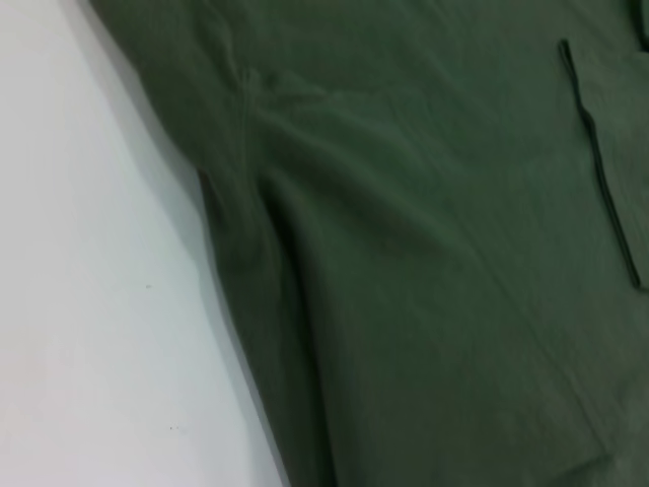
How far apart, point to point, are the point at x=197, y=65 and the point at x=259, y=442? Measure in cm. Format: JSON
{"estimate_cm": 14.9}
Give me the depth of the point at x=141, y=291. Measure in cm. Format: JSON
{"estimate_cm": 20.0}
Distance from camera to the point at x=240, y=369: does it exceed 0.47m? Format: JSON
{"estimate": false}
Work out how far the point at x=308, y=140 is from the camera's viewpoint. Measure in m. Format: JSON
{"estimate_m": 0.254}
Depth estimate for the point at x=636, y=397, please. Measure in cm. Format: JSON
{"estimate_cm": 26.9}
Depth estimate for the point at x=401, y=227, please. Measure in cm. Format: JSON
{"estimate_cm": 25.6}
